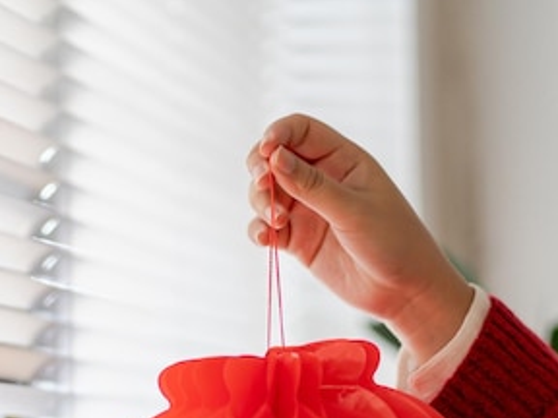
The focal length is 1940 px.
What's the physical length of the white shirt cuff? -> I'd guess 0.08 m.
